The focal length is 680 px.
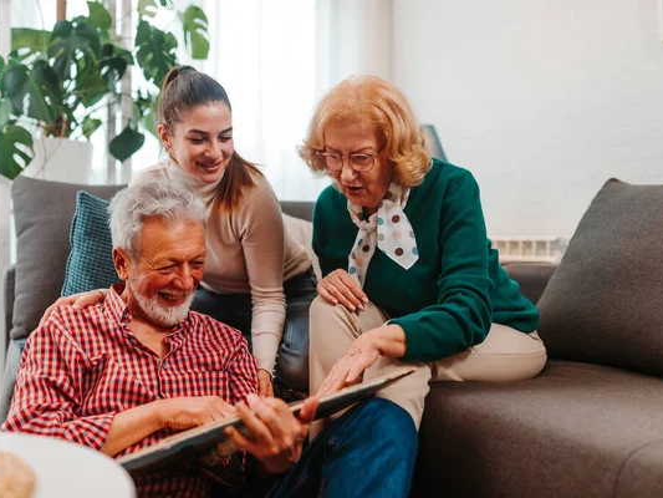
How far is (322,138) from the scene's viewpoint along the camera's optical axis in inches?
58.9

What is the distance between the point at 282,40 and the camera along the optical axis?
12.1 feet

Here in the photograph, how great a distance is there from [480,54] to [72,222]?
2208mm

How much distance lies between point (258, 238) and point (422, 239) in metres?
0.45

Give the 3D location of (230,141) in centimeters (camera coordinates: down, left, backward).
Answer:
(-28, 26, -175)

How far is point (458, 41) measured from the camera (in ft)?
11.2

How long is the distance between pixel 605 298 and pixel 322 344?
0.71 metres

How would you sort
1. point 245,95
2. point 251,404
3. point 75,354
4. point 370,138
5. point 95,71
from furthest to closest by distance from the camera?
point 245,95
point 95,71
point 370,138
point 75,354
point 251,404

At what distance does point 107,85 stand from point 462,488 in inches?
91.8

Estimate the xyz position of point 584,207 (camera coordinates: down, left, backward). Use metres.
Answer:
(-0.17, -1.01, -2.73)

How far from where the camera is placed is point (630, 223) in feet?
5.58

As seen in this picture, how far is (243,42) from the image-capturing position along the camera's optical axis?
3.57m

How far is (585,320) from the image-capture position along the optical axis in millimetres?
1673

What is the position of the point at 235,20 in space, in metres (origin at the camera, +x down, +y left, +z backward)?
(-1.20, 0.50, -3.56)

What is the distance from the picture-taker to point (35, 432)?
1034mm

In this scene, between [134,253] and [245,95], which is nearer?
[134,253]

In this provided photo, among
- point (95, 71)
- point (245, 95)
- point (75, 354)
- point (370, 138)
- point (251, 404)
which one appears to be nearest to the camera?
point (251, 404)

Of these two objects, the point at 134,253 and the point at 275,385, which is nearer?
the point at 134,253

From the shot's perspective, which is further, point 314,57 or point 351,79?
point 314,57

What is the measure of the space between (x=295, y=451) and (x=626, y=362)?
37.4 inches

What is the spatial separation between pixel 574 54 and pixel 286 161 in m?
1.57

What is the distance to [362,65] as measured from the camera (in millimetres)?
3901

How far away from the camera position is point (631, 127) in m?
2.54
